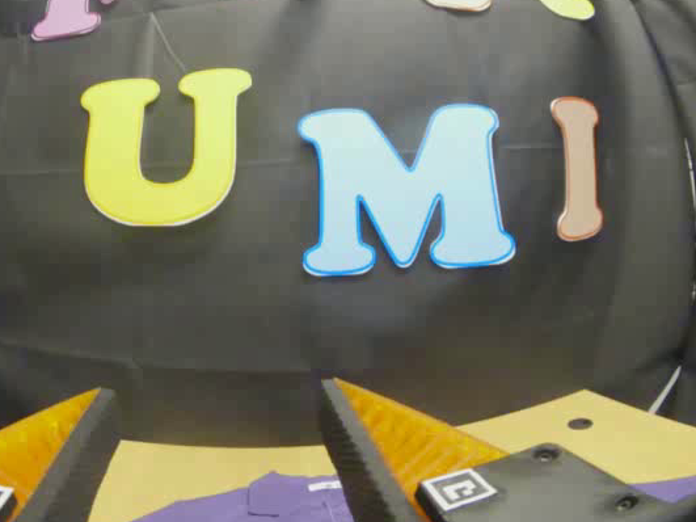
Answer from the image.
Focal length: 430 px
The camera's distance to the tan table @ (190, 472) comes out to 0.597 metres.
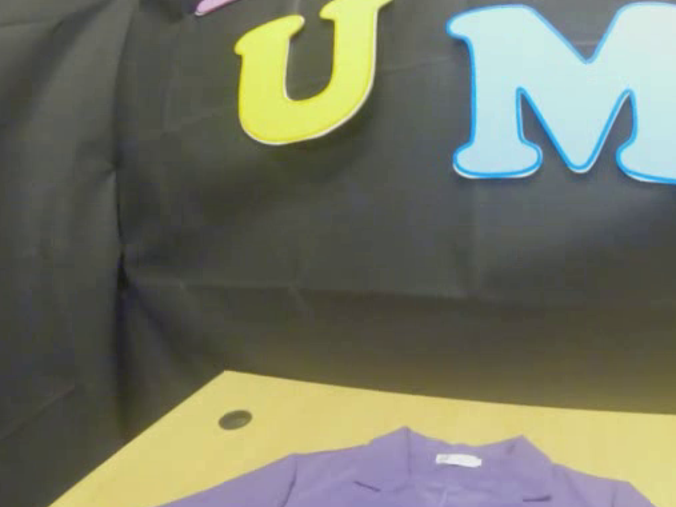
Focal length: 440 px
The camera's distance to the black cloth wall @ (519, 303) comes out to 0.504 metres.
